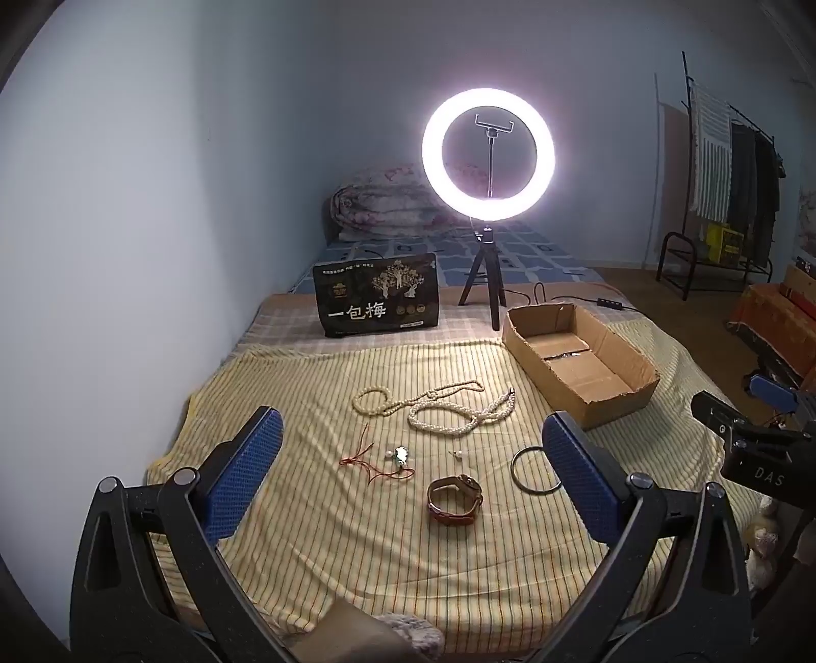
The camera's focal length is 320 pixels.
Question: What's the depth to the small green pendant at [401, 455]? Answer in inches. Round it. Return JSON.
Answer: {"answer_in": 14}

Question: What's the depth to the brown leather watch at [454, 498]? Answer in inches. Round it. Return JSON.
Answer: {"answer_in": 12}

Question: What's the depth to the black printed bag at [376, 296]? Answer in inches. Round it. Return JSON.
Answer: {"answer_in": 24}

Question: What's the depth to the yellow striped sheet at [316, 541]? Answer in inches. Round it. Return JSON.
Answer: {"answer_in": 10}

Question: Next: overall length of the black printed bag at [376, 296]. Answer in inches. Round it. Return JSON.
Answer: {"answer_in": 9}

